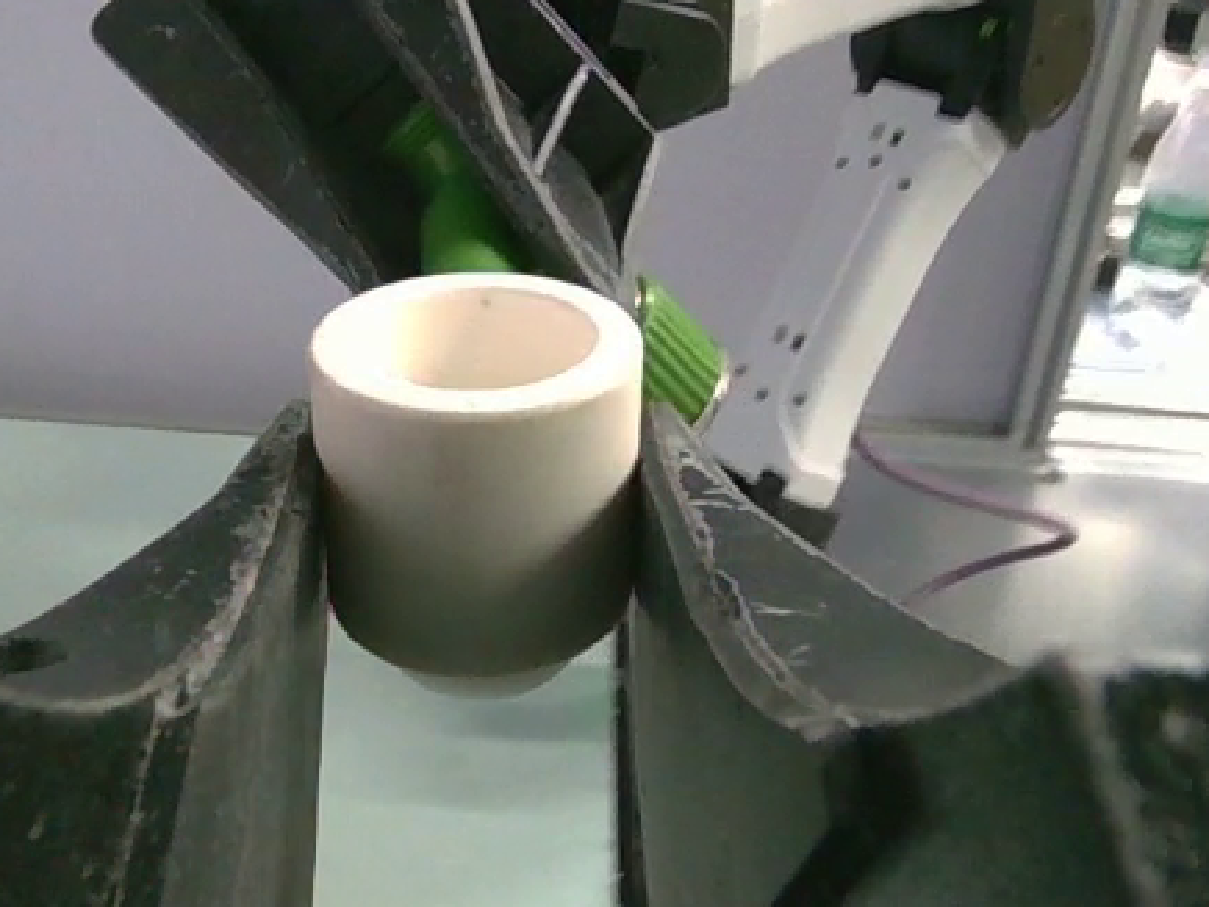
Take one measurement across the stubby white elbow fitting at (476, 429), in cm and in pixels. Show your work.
Real span: about 4.3 cm
Edge pixels: (476, 273), (476, 692)
Span in pixels = 692 - 273 = 419 px
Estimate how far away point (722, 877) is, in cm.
8.1
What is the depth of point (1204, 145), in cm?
101.4
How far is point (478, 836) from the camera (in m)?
0.547
